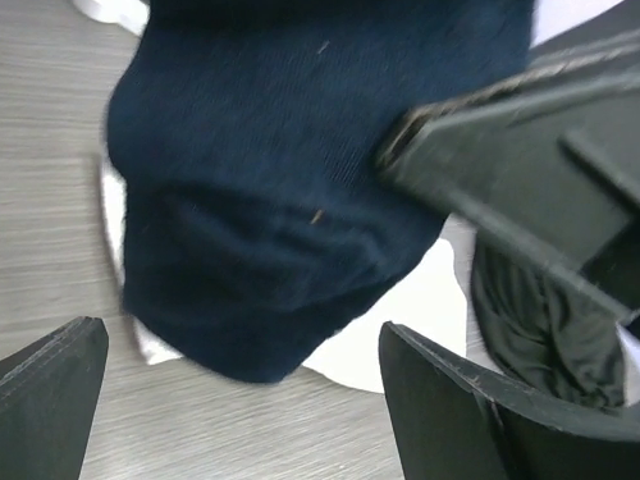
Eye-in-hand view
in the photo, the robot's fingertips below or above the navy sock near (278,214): below
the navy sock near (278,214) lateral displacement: 0.8 centimetres to the right
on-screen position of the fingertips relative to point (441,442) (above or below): above
